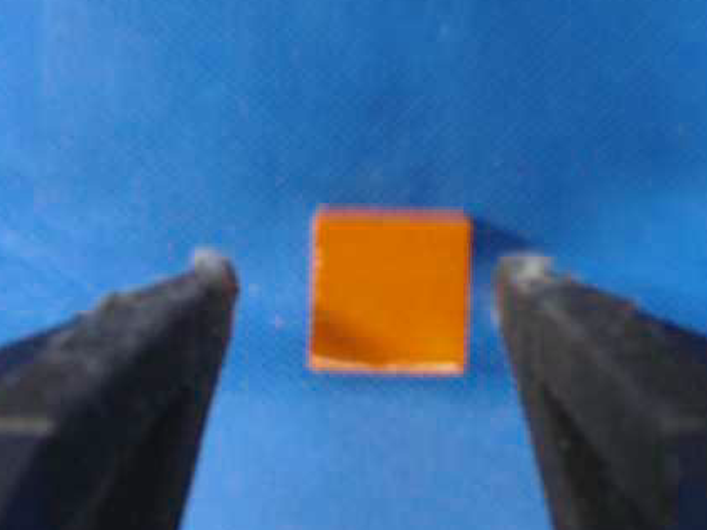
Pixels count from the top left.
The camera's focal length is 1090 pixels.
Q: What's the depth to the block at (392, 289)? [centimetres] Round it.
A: approximately 18 centimetres
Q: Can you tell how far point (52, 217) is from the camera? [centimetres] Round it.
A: approximately 20 centimetres
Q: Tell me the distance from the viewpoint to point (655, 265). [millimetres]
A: approximately 200 millimetres
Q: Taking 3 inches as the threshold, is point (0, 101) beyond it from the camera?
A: yes
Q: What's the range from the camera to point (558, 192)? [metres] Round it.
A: approximately 0.20 metres
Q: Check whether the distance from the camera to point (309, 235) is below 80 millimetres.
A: no
